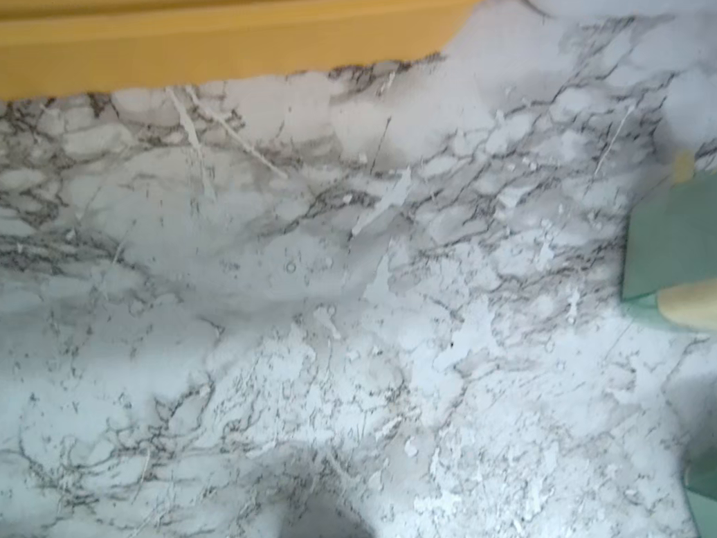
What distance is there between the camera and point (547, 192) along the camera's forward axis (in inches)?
10.86

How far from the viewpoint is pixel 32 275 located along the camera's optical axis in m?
0.230

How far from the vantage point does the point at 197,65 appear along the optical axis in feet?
0.736

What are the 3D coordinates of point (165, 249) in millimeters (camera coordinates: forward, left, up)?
(241, 99, 8)

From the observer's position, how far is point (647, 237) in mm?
257

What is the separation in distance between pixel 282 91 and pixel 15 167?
13.9cm

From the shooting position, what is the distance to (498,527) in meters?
0.241

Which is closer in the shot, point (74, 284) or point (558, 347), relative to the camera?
point (74, 284)

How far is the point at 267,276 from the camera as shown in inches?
9.67

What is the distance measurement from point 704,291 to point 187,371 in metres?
0.250

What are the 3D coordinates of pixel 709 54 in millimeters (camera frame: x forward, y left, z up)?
(305, -217, 122)

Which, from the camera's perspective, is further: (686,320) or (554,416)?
(554,416)

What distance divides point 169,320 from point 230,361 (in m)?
0.036

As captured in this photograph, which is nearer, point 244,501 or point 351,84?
point 244,501

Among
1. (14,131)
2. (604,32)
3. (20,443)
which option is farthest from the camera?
(604,32)

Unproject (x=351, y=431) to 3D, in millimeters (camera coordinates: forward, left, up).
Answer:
(239, 3, -82)

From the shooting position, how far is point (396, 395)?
0.245 metres

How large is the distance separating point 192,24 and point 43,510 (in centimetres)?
21.9

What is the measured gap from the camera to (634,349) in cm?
26.9

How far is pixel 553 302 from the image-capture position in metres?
0.266

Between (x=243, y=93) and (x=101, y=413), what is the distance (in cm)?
17.3

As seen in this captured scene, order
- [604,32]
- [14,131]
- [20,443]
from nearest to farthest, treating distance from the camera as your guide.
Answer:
[20,443], [14,131], [604,32]

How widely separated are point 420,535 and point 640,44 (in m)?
0.300
